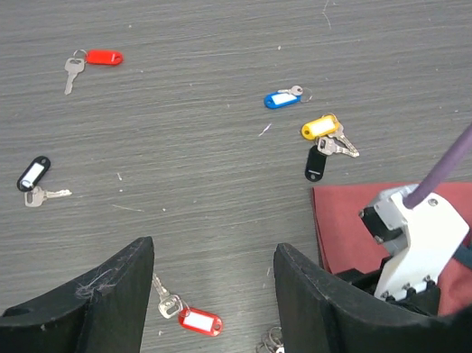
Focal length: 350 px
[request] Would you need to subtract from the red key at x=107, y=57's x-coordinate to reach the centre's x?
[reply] no
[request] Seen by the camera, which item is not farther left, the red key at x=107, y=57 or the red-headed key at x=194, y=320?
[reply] the red-headed key
